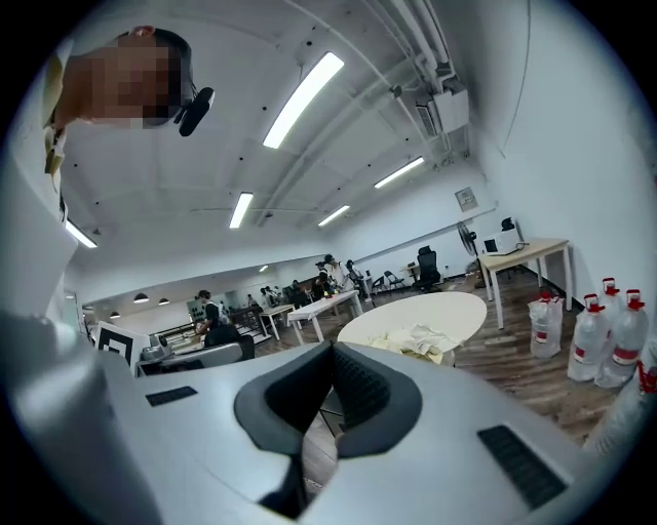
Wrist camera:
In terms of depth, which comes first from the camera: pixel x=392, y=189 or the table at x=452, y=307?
Weighing pixel x=392, y=189 against the table at x=452, y=307 for camera distance, the nearer is the table at x=452, y=307.
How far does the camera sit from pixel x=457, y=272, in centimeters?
From the viewpoint of this photo, pixel x=457, y=272 is 427.9 cm away.
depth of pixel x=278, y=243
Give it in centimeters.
From where the picture was taken, pixel x=278, y=243 is about 599.9 cm away.
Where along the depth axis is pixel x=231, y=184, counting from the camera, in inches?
The distance between the lens and pixel x=231, y=184 is 125.6 in.
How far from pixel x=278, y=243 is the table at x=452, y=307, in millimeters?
The estimated distance from pixel x=278, y=243 to the table at x=452, y=307 is 5991 mm.
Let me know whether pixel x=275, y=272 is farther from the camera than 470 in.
nope
